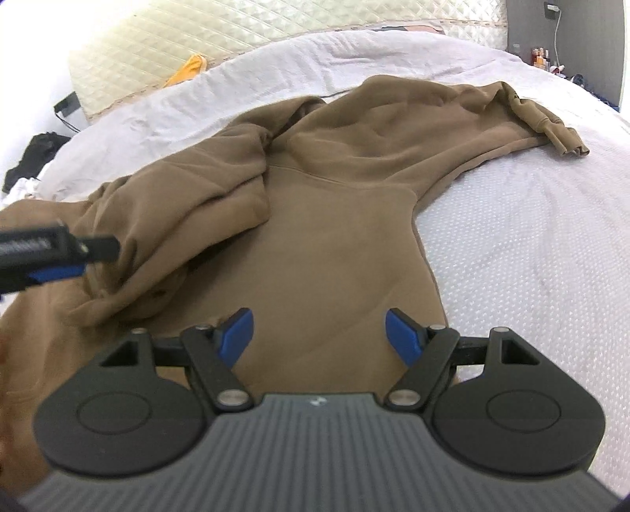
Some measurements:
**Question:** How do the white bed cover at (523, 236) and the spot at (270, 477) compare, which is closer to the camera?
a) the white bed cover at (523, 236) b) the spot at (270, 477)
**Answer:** b

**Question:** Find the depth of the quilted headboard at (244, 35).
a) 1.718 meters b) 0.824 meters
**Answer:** b

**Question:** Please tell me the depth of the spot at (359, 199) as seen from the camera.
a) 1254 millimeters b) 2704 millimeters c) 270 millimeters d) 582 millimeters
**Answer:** c

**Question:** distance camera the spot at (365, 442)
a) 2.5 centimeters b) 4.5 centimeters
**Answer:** b

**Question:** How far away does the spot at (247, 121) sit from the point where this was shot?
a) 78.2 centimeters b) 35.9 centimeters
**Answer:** b

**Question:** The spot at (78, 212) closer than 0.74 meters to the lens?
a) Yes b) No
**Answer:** a

